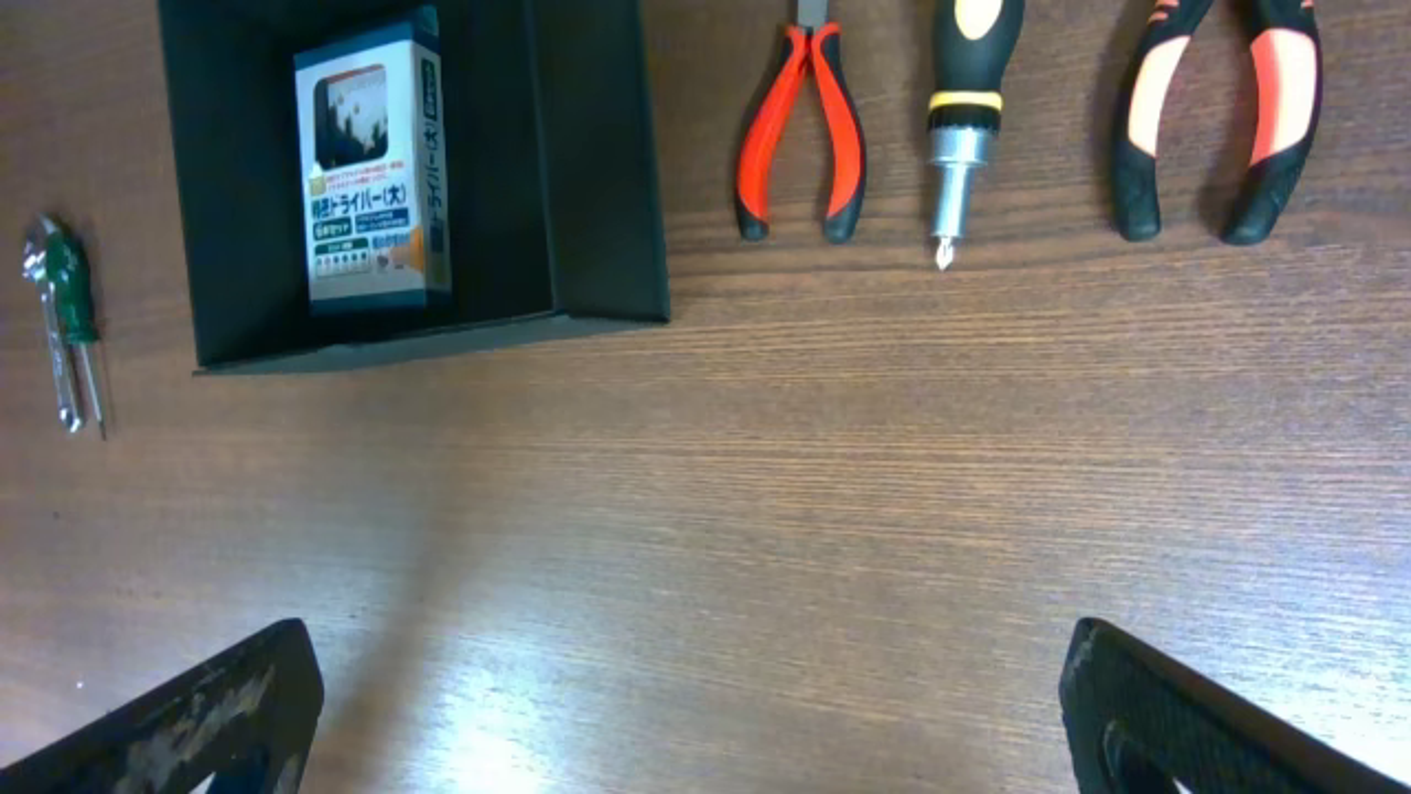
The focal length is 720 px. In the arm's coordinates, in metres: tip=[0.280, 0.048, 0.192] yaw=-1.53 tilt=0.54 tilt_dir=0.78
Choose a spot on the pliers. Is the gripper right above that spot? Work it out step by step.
Pliers: pixel (810, 36)
Spot straight below the gripper: (891, 466)
Offset right in the image ≈ -0.031 m
Offset up in the image ≈ 0.167 m
Image right, in the arm's axes = (cos(yaw), sin(yaw)) = (cos(-1.53), sin(-1.53)) = (0.041, -0.999)
Image up, in the arm's axes = (-sin(yaw), cos(yaw)) = (0.999, 0.041)
Move = offset right * image right + offset up * image up = -0.031 * (0.041, -0.999) + 0.167 * (0.999, 0.041) = (0.166, 0.038) m
Target = tip + move = (0.280, 0.048) + (0.166, 0.038) = (0.446, 0.086) m
Distance to move = sqrt(0.166^2 + 0.038^2) = 0.170 m
Lined up (within 0.02 m)? 0.170 >= 0.02, so no
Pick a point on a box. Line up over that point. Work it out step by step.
Box: pixel (369, 76)
Spot straight below the gripper: (891, 466)
Offset right in the image ≈ -0.243 m
Offset up in the image ≈ 0.178 m
Image right, in the arm's axes = (cos(yaw), sin(yaw)) = (cos(-1.53), sin(-1.53)) = (0.041, -0.999)
Image up, in the arm's axes = (-sin(yaw), cos(yaw)) = (0.999, 0.041)
Move = offset right * image right + offset up * image up = -0.243 * (0.041, -0.999) + 0.178 * (0.999, 0.041) = (0.168, 0.250) m
Target = tip + move = (0.280, 0.048) + (0.168, 0.250) = (0.448, 0.298) m
Distance to move = sqrt(0.168^2 + 0.250^2) = 0.301 m
Lined up to begin with (within 0.02 m)? 0.301 >= 0.02, so no
